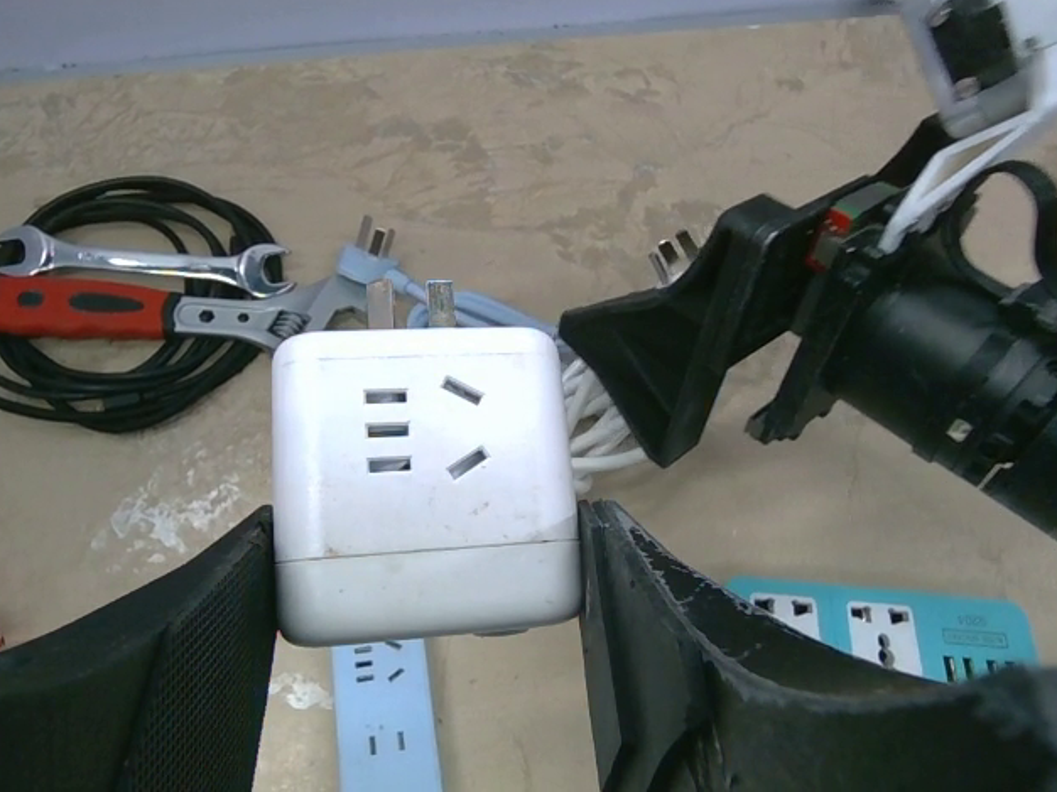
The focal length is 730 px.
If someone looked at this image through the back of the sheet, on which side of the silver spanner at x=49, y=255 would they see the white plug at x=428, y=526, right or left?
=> left
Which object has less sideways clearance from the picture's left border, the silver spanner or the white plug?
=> the silver spanner
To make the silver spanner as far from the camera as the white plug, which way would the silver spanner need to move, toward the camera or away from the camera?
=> toward the camera
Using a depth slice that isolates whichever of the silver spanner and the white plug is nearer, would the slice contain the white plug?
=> yes
